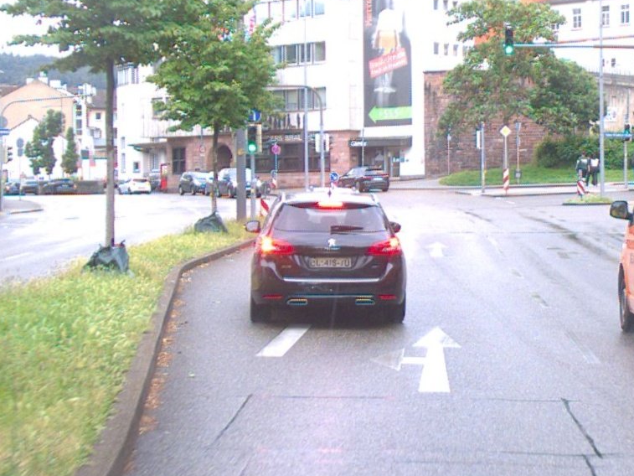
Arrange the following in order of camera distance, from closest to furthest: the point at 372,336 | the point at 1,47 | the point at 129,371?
the point at 129,371, the point at 372,336, the point at 1,47

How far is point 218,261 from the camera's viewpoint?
28.0 meters

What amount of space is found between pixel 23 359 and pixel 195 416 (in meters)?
1.92

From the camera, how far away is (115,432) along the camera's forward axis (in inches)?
324

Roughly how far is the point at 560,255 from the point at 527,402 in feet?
69.4

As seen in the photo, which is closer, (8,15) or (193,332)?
(193,332)

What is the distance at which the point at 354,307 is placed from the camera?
47.3ft

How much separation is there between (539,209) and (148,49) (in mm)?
36822

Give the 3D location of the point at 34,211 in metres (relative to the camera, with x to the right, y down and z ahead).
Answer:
(-14.06, -1.32, 70.76)

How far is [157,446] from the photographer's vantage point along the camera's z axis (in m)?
8.44

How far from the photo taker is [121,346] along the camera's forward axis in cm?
1114

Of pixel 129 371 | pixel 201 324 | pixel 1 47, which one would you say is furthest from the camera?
pixel 1 47

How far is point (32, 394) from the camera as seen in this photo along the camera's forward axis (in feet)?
30.8

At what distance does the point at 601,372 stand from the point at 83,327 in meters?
4.36

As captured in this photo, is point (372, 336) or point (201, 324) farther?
point (201, 324)

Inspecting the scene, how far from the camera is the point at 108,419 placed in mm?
8486

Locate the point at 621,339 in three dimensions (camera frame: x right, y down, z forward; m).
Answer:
(3.30, 1.06, 14.46)

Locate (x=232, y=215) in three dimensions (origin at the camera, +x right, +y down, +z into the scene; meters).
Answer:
(-2.35, -0.60, 38.95)

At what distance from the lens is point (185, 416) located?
951 cm

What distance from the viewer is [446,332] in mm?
14913

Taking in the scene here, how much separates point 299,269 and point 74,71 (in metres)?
6.20

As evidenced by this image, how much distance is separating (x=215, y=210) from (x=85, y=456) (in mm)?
27343
